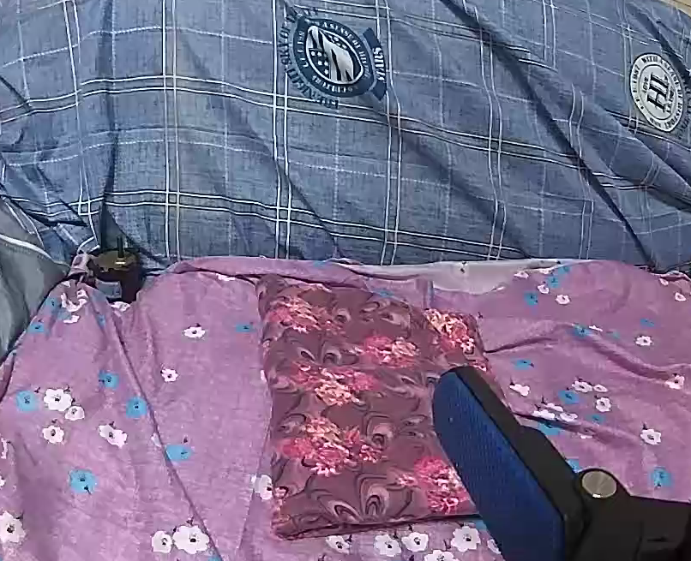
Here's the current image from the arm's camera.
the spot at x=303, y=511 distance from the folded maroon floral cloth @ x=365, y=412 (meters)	0.105
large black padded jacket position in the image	Not in the image.
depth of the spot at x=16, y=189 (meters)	0.583
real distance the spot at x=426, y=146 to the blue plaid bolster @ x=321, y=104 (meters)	0.146
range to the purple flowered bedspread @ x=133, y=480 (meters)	0.377
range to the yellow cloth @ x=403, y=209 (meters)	Can't see any yellow cloth.
